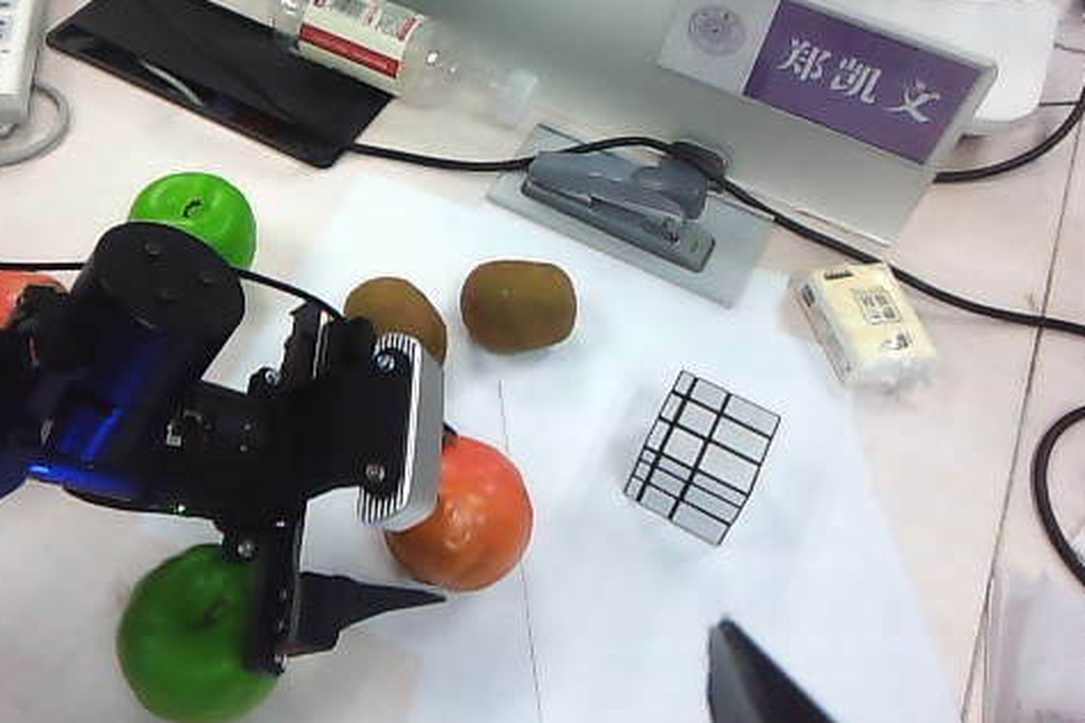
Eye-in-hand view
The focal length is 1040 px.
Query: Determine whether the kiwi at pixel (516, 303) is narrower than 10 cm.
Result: yes
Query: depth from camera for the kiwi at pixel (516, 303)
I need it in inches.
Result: 24.5 in
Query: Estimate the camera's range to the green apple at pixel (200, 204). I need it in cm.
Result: 63.0 cm
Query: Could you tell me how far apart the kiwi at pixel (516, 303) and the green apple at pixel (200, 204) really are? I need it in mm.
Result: 200 mm
